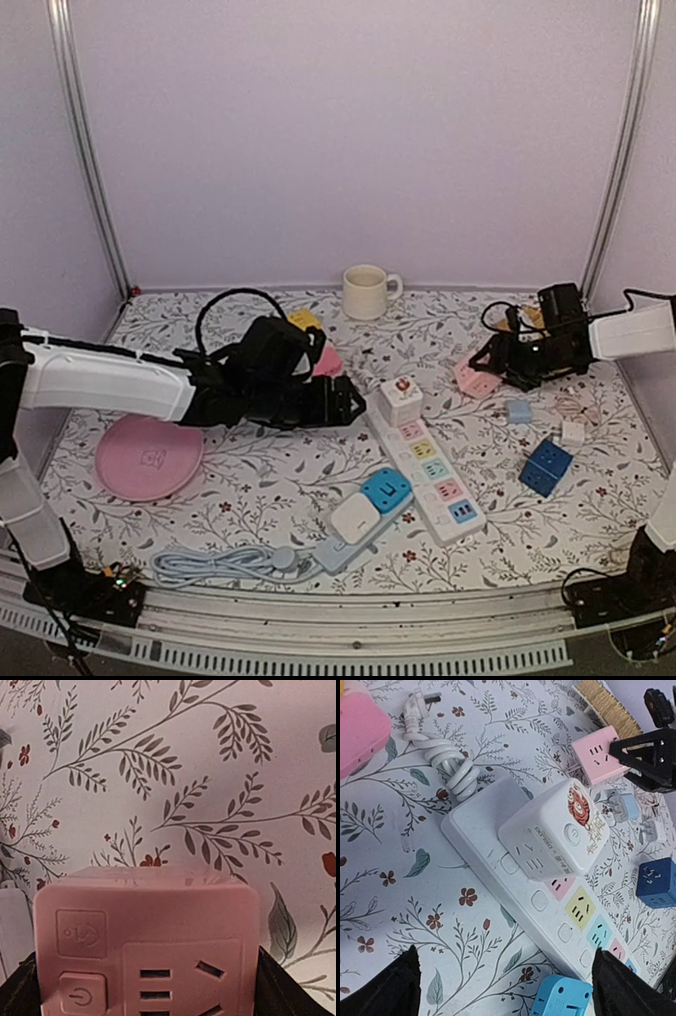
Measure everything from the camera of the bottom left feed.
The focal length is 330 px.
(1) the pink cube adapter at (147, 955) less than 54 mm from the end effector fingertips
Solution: Yes.
